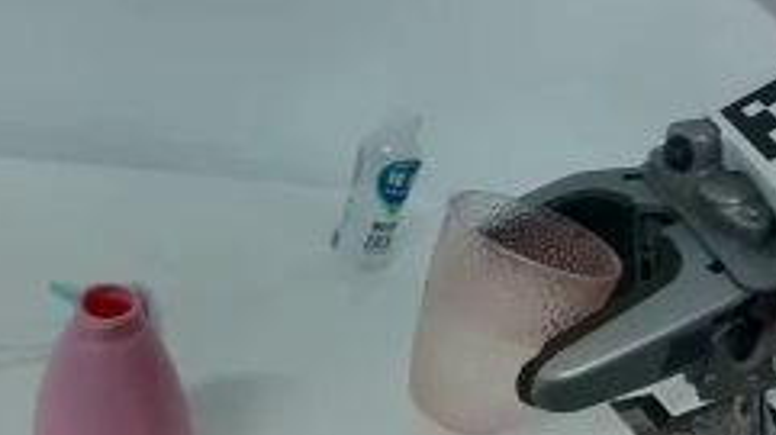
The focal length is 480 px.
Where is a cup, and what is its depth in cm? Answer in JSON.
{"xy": [520, 272], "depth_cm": 16.8}
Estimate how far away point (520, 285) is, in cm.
16.9
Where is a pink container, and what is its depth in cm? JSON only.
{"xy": [111, 433], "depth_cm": 18.1}
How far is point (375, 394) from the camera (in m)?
0.386
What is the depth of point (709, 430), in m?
1.756
